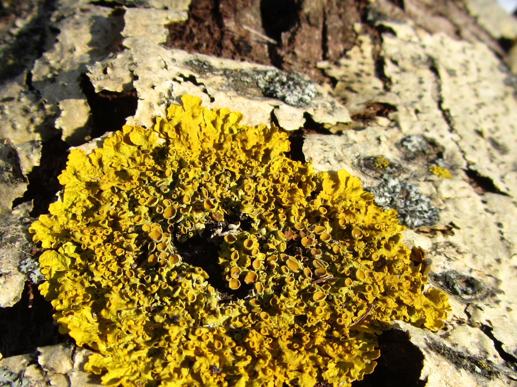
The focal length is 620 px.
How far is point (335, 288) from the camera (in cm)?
8.4
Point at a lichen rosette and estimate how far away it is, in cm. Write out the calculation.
Location: (225, 265)
Opposite edges: (34, 223), (446, 313)
Size in the image = sqrt((446 - 34)^2 + (313 - 223)^2) = 422 px
True size ≈ 5.7 cm
Distance from the camera = focal length * true size / size in the image = 620 * 5.7 / 422 = 8.4 cm
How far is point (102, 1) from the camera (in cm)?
11.4
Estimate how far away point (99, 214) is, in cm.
8.6
